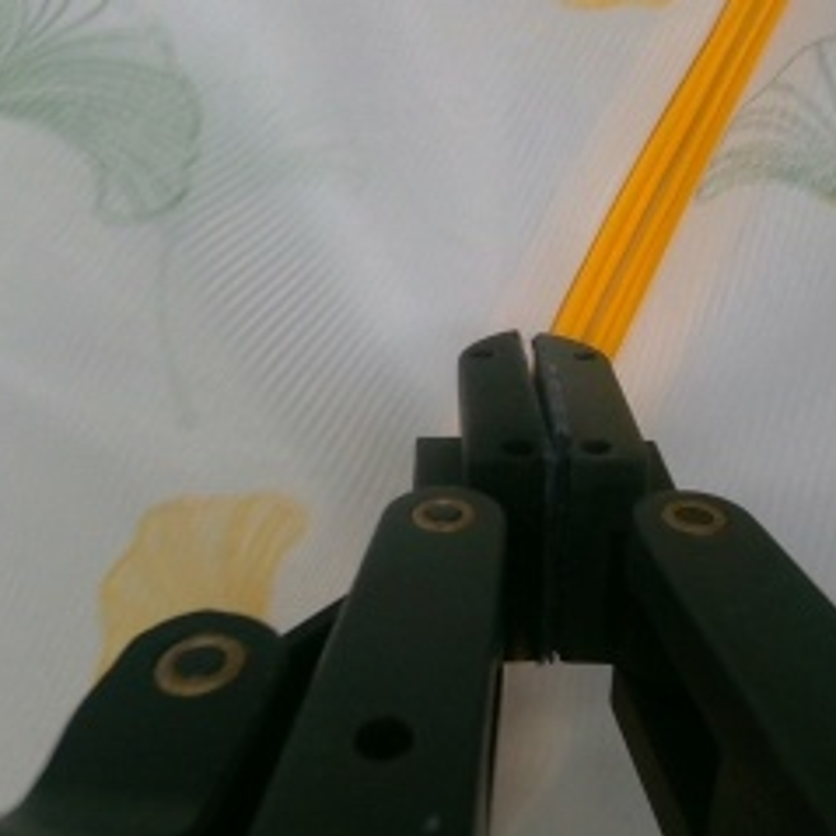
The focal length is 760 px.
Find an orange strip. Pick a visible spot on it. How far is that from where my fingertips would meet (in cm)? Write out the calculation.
Where the fingertips would meet: at (509, 387), depth ~ 10.8 cm
Orange strip: at (669, 166), depth ~ 12.5 cm
Forward = object depth - fingertip depth = 12.5 - 10.8 = 1.7 cm
Right of the fingertips ~ 2.7 cm
Down from the fingertips ~ -3.7 cm
Distance = sqrt(forward**2 + right**2 + down**2) = sqrt(1.7**2 + 2.7**2 + (-3.7)**2) = 4.9 cm
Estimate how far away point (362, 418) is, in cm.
11.3
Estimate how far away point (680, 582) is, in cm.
6.2
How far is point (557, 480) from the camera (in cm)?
7.8
